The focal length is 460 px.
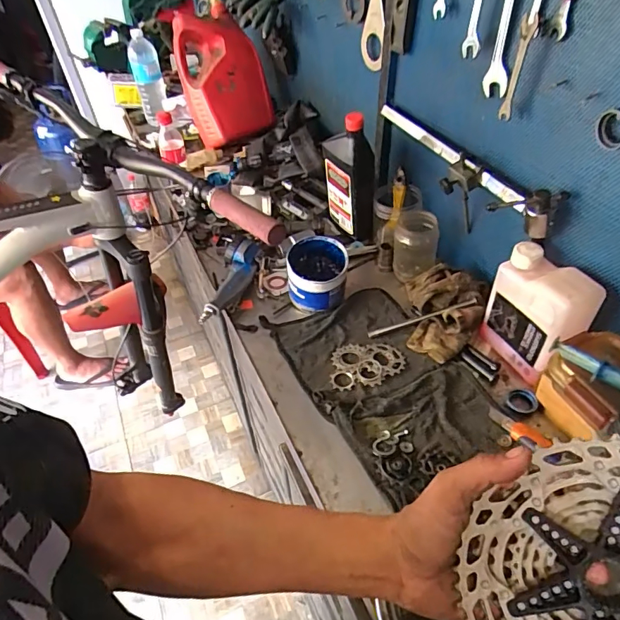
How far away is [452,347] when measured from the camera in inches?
27.34

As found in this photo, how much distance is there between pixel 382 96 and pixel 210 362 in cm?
121.9

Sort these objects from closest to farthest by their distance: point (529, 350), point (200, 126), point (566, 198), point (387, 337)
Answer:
point (566, 198) → point (529, 350) → point (387, 337) → point (200, 126)

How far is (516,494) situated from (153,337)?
787mm

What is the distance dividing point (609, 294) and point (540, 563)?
1.208 feet

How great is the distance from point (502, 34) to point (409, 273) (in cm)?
37.5

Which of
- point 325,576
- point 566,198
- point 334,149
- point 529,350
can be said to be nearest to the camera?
point 325,576

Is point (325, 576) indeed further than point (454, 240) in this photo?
No

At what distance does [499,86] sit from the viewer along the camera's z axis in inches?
23.39

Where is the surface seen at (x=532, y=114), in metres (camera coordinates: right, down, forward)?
(0.280, -0.246, 0.577)

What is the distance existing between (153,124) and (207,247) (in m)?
0.62

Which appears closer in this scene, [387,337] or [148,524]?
[148,524]

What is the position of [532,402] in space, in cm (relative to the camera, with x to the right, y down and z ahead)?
(30.9, 12.9, 63.7)

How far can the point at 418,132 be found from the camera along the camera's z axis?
0.77 m

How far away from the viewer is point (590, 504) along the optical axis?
1.059 ft

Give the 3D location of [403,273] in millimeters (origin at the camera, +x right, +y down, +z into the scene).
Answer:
(167, -66, 821)

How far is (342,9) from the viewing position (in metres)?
0.83

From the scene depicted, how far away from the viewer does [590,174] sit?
0.53 meters

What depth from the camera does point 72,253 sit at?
2.15 meters

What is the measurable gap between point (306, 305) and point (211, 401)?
995 mm

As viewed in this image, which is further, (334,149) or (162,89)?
(162,89)

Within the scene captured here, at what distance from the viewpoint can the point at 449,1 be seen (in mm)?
629

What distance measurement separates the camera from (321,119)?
3.603ft
